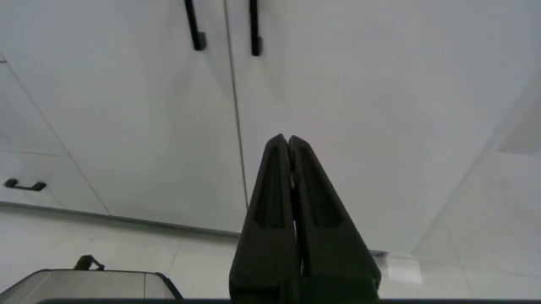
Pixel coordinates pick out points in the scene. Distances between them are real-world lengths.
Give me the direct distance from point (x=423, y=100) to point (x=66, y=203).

87.0 cm.

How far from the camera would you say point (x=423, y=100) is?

38.3 cm.

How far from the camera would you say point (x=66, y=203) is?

74.2 cm.

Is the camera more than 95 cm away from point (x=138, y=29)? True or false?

False.

